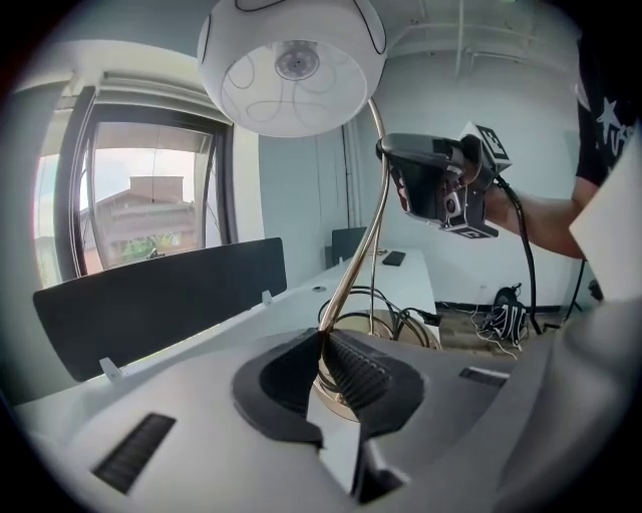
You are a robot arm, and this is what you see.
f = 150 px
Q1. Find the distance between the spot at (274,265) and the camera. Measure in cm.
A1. 58.5cm

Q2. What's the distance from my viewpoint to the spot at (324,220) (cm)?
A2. 107.4cm

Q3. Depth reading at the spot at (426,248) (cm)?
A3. 143.5cm

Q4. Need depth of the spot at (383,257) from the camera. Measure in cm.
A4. 120.3cm

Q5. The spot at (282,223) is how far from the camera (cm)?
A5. 71.2cm

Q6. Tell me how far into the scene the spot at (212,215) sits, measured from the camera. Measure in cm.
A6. 79.2cm

